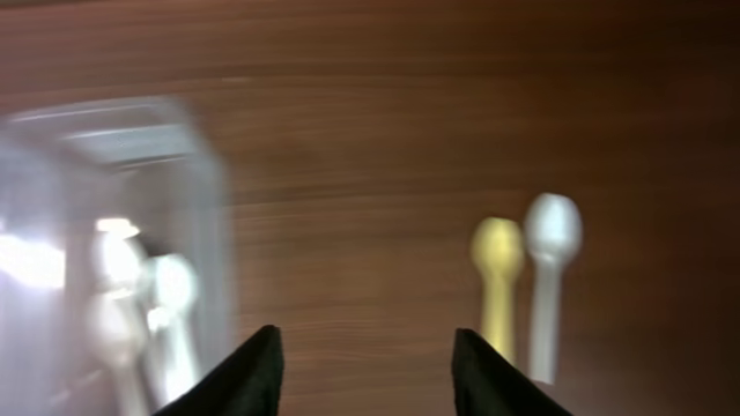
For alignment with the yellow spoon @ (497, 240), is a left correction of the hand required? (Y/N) N.
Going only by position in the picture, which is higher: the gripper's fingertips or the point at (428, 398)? The gripper's fingertips.
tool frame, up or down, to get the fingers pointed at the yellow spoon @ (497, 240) down
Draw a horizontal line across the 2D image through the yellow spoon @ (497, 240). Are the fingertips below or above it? Below.
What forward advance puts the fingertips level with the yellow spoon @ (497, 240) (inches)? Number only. 9
